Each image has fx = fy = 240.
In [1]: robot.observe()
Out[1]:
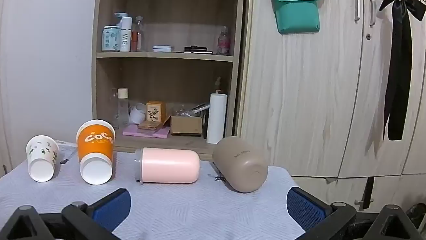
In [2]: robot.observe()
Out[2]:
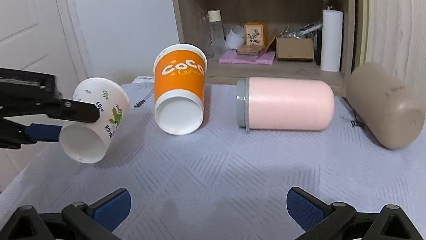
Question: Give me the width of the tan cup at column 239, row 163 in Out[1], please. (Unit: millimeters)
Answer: Somewhere near 84 millimetres.

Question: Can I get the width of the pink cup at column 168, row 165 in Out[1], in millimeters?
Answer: 63 millimetres, roughly.

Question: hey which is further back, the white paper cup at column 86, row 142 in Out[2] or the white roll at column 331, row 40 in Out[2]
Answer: The white roll is the more distant one.

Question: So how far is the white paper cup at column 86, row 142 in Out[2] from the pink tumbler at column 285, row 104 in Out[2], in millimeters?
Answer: 213 millimetres or so.

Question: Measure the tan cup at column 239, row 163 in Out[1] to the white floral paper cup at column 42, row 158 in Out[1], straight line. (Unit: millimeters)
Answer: Best guess: 358 millimetres.

